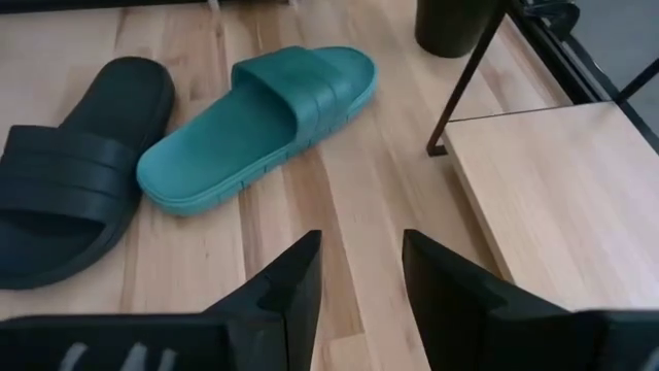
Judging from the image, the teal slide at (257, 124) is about 253mm long.
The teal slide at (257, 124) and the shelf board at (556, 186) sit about 272mm from each other.
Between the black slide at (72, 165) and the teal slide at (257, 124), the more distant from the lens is the teal slide.
